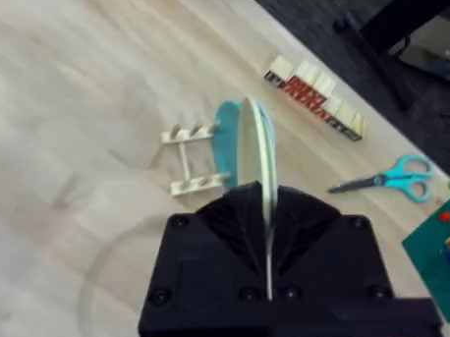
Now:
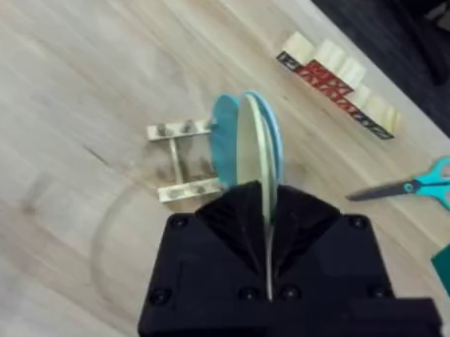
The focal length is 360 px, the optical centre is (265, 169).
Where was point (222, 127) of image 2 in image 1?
[224, 129]
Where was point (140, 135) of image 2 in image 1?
[155, 140]
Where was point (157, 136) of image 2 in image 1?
[169, 140]
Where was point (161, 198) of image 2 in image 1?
[173, 192]
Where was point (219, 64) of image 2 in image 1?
[217, 83]
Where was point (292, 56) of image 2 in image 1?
[276, 74]
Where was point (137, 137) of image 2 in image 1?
[153, 142]
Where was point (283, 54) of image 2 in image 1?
[269, 73]
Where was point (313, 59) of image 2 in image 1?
[294, 75]
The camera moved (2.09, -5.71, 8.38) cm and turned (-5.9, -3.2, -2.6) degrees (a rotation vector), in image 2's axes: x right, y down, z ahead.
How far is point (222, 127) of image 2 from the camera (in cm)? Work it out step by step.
In image 1: (224, 129)
Lens distortion: small
With the camera's turn undone = (224, 129) rotated by (5.9, 3.2, 2.6) degrees = (246, 90)
Parallax in y = 90 - 127 = -37 px
Pixels from centre = 90 - 169 = -79 px
Depth = (focal length * move down - pixels from centre * move ahead) / parallax = (360 * (-5.71) - (-79) * 8.38) / (-37) = (-2055.6 - (-662.02)) / (-37) = -1393.58 / (-37) = 37.7 cm
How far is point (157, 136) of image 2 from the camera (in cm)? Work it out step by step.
In image 1: (169, 140)
Lens distortion: small
With the camera's turn undone = (169, 140) rotated by (5.9, 3.2, 2.6) degrees = (191, 99)
Parallax in y = 99 - 136 = -37 px
Pixels from centre = 99 - 169 = -70 px
Depth = (focal length * move down - pixels from centre * move ahead) / parallax = (360 * (-5.71) - (-70) * 8.38) / (-37) = (-2055.6 - (-586.6)) / (-37) = -1469 / (-37) = 39.7 cm
